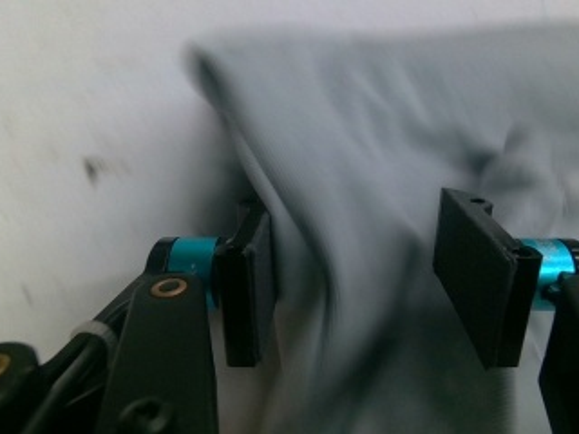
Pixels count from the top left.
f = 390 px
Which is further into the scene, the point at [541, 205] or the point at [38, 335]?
The point at [541, 205]
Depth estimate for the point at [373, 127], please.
16.3cm
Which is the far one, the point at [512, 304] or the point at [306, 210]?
The point at [306, 210]
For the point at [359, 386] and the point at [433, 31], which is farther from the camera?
The point at [433, 31]
